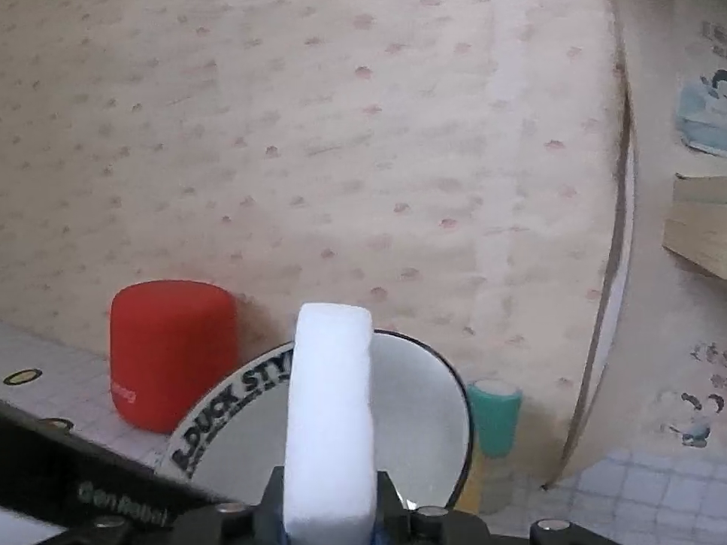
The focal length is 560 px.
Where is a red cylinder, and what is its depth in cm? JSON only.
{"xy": [174, 333], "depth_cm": 29.3}
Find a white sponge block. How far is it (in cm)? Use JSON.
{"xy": [328, 438], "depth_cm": 10.5}
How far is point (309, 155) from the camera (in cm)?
29.7
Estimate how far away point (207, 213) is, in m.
0.335
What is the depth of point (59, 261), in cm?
40.4
